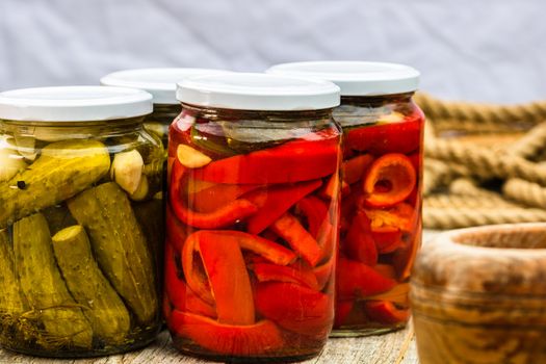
- i need the depth for the jar of pickled red pepper located at column 375, row 190
- Maybe 101.5 cm.
- depth from camera for the spot at column 365, row 186
- 101.1 cm or so.
- Based on this photo, what's the distance between the red bell pepper slice located at column 278, row 163 and the pickled cucumber located at column 119, row 245?
- ~9.7 cm
- Tell me the distance from the camera to the red bell pepper slice located at column 278, row 163.
- Roughly 94.7 cm from the viewpoint.
- Which is closer: the spot at column 434, row 224, the white metal lid located at column 258, row 92?
- That would be the white metal lid located at column 258, row 92.
